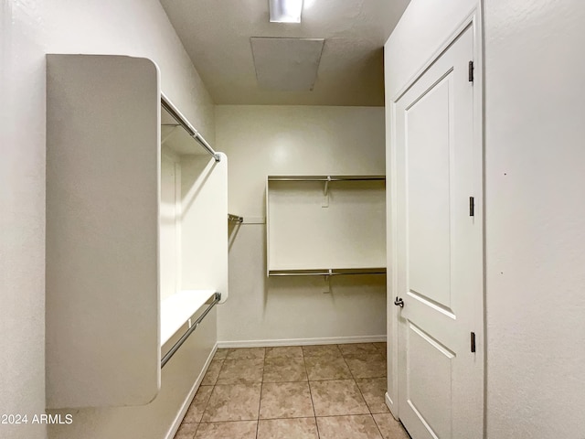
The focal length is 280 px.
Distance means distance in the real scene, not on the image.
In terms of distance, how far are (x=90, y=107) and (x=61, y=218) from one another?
325 millimetres

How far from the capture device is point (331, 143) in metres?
3.01

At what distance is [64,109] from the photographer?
778 millimetres

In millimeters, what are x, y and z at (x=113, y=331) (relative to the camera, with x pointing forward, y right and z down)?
(797, -515, 323)

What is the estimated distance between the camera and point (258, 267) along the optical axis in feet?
9.69

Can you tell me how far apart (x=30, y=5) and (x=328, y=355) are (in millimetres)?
2951

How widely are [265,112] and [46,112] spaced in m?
2.39

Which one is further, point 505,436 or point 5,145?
point 505,436

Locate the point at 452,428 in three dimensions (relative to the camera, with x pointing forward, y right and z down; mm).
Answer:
(1250, 722, 945)

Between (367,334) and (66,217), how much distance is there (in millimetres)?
2953

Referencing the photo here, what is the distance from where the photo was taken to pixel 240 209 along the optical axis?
2.95 metres

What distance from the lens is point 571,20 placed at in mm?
722

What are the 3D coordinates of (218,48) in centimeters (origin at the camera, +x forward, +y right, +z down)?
(201, -53, -124)

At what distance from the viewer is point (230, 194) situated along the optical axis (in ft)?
9.65

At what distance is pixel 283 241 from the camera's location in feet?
9.68

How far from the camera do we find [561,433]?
75 centimetres

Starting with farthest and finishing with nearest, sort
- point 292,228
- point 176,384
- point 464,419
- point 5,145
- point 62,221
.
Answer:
1. point 292,228
2. point 176,384
3. point 464,419
4. point 62,221
5. point 5,145

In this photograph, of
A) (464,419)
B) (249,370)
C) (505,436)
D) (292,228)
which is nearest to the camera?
(505,436)

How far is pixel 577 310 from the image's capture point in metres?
0.71

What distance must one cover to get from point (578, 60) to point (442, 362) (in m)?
1.25

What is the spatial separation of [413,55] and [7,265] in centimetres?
192

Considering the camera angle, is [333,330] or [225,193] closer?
[225,193]
